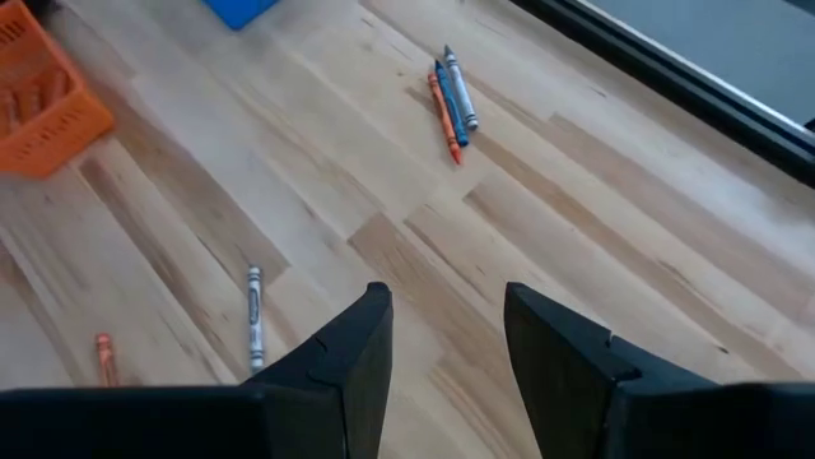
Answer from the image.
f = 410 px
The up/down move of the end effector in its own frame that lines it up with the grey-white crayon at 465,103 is 1.3 inches up.
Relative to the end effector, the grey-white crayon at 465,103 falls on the right.
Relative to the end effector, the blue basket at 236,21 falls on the left.
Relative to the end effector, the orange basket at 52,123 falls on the left.
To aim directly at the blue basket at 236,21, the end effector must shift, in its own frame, up.
